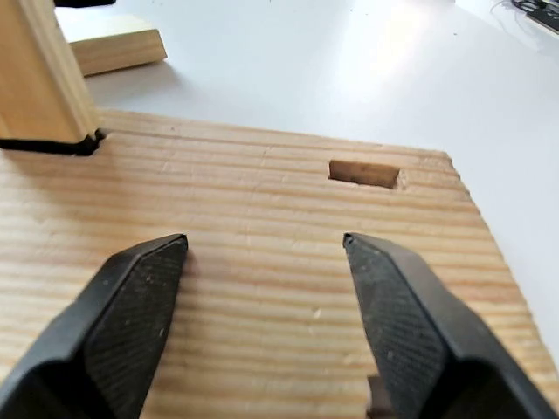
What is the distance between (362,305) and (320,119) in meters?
0.134

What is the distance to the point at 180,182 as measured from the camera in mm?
113

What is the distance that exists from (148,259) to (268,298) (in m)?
0.041

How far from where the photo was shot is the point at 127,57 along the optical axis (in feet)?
0.573

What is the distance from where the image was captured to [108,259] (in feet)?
0.228

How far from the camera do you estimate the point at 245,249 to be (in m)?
0.101

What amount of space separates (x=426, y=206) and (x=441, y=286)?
0.237ft

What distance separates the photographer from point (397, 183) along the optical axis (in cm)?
13.1

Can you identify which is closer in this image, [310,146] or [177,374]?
[177,374]

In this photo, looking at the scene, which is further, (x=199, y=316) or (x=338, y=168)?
(x=338, y=168)

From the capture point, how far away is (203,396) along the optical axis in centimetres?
7.6

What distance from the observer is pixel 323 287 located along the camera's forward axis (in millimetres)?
96

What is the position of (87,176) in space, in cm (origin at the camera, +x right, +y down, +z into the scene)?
(-7.6, -2.0, 10.8)

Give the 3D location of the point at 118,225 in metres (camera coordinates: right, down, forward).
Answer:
(-0.059, 0.000, 0.100)

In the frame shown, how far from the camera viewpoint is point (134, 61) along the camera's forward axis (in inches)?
7.02

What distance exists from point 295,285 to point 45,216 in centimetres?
9.5

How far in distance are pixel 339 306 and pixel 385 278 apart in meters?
0.029

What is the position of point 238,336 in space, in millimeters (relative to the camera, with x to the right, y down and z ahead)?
(-12, 36, 85)

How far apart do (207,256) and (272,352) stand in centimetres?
4.0

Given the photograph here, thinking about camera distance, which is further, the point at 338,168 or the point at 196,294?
the point at 338,168

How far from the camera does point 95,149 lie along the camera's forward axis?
116mm
